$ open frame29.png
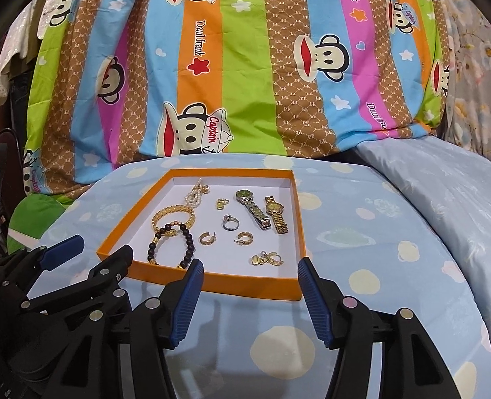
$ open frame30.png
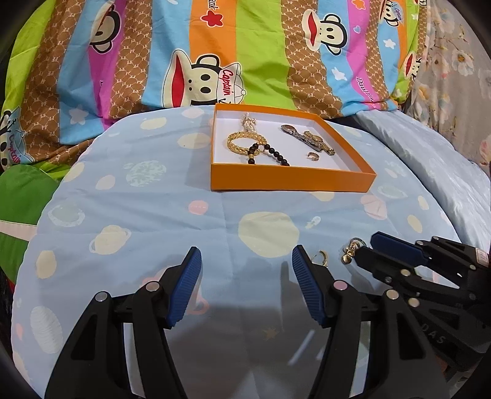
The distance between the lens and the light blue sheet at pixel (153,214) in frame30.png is 6.4 inches.
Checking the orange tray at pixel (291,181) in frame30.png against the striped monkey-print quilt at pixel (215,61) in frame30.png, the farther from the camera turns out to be the striped monkey-print quilt.
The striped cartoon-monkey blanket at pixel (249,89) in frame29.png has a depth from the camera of 20.4 inches.
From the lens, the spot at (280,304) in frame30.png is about 4.7 inches away.
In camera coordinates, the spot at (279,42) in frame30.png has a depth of 15.9 inches.
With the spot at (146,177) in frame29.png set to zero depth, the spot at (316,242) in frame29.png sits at -6.7 inches.
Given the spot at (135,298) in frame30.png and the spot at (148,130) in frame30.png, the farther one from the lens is the spot at (148,130) in frame30.png.
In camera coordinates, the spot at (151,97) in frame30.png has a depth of 14.9 inches.
